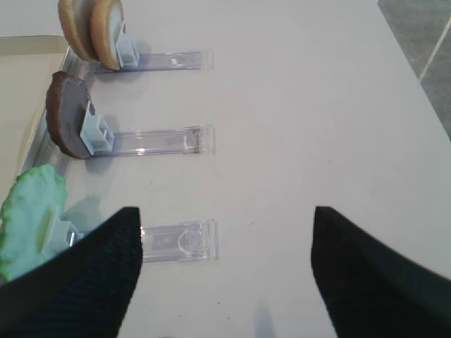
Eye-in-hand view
end effector to the racked lettuce @ [32, 219] axial (centimetres): 13.1
end effector lateral offset to the meat patty @ [67, 116] (centimetres): 15.6 left
the meat patty @ [67, 116] along-axis distance ahead of gripper (centimetres): 22.8
